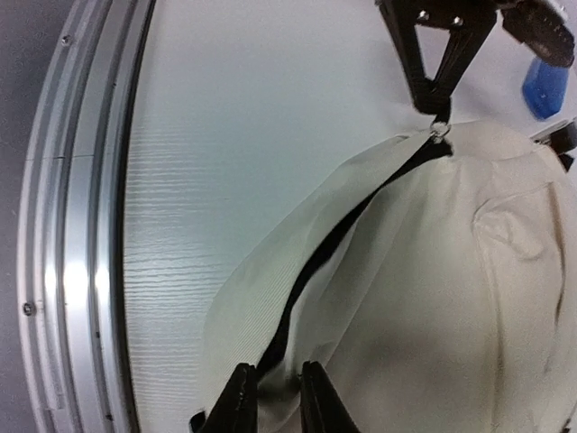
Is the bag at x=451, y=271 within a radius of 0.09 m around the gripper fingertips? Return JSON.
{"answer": false}

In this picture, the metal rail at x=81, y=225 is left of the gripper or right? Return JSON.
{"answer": "left"}

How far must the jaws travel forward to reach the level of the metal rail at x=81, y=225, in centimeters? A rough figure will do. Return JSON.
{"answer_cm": 12}

